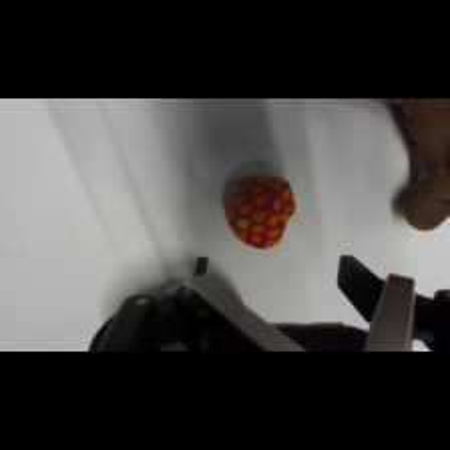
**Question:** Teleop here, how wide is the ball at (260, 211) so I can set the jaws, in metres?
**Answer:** 0.061 metres

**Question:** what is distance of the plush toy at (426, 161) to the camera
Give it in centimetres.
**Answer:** 23.3 centimetres

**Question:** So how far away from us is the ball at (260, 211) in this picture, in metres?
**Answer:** 0.217 metres

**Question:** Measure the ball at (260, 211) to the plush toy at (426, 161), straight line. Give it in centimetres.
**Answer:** 17.0 centimetres

